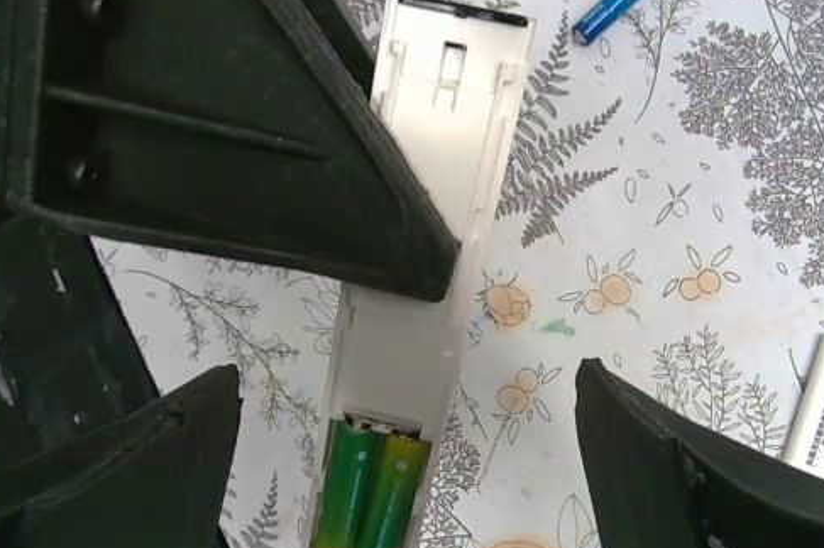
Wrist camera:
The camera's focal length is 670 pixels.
**How far away is the remote control near (x=444, y=120) from the hand's fingertips, in centimeters?**
About 5.8 centimetres.

**I want to know the distance between the gripper fingertips and the floral cloth near (x=785, y=139). Measure in centimeters.**
About 20.4 centimetres.

